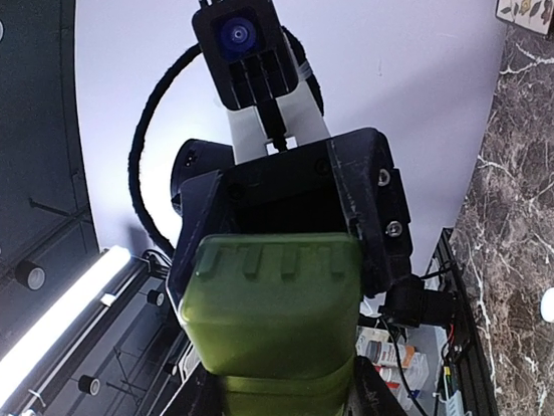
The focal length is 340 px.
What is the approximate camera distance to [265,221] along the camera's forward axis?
15.7cm

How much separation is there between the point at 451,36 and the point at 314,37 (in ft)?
0.839

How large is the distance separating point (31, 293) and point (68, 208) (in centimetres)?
91.3

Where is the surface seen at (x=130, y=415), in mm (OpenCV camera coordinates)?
(-2066, 2935, 3967)

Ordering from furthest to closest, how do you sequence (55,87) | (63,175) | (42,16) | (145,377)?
1. (145,377)
2. (63,175)
3. (55,87)
4. (42,16)

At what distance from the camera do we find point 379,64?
0.577 m

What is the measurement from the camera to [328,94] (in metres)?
0.625

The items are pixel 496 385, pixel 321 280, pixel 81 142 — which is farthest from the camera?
pixel 81 142

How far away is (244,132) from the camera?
0.171 meters

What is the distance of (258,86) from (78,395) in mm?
4575

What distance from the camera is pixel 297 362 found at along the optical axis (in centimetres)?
7.4

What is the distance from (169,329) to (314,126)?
17.229ft

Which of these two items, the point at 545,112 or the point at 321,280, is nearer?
the point at 321,280

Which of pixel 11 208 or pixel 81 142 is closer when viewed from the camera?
pixel 81 142

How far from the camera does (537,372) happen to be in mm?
264

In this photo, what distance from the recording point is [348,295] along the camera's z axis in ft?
0.228

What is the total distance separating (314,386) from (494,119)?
59.3 cm

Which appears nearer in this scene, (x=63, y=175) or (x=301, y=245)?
(x=301, y=245)

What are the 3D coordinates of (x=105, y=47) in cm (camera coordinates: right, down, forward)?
(-39.5, -36.5, 66.5)

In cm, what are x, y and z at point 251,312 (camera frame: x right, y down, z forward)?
(-0.5, 2.2, 7.0)

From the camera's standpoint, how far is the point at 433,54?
1.777 feet

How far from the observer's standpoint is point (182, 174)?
0.235 metres

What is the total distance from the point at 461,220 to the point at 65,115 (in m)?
3.207
